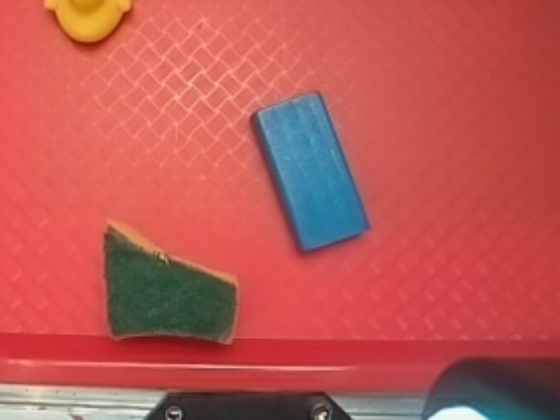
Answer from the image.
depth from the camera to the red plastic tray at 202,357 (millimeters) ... 274
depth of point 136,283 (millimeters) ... 257
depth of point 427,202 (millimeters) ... 305
